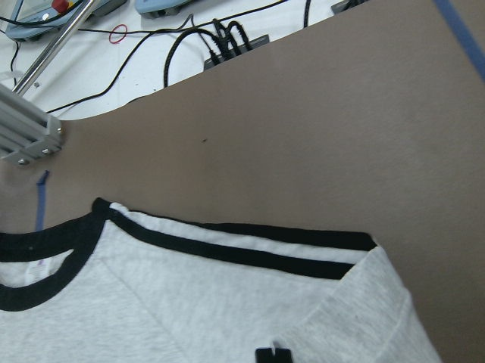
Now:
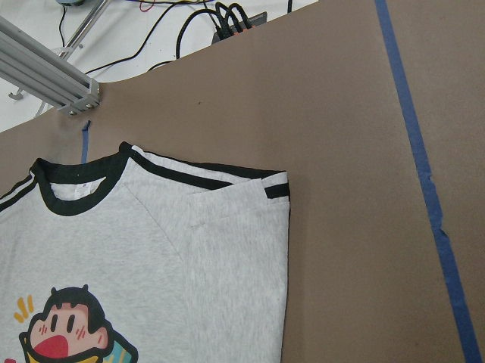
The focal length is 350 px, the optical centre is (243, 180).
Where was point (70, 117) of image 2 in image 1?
[20, 167]
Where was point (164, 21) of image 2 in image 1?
[139, 52]
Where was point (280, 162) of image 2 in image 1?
[341, 217]
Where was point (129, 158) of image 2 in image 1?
[108, 221]
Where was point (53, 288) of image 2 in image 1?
out of view
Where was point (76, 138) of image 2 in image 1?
[29, 195]
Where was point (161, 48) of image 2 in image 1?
[138, 81]
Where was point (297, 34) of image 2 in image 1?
[334, 46]
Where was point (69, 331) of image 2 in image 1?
out of view
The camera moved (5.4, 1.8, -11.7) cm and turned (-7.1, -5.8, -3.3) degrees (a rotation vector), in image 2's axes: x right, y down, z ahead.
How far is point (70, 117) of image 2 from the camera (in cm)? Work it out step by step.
Match in image 1: (20, 167)
Lens distortion: small
Without the rotation = (20, 167) rotated by (7.1, 5.8, 3.3) degrees = (67, 114)
Disparity in x = 67 − 70 = -3 px, too small to triangulate
Estimated depth ≈ 51.9 cm
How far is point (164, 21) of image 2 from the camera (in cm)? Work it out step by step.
Match in image 1: (139, 52)
Lens distortion: small
Without the rotation = (139, 52) rotated by (7.1, 5.8, 3.3) degrees = (181, -1)
Disparity in y = -1 − 21 = -22 px
Pixels from centre = -1 − 180 = -181 px
Depth = (focal length × move down − pixels from centre × move ahead) / disparity = (350 × 1.8 − (-181) × (-11.7)) / (-22) = (630 − 2117.7) / (-22) = -1487.7 / (-22) = 67.6 cm
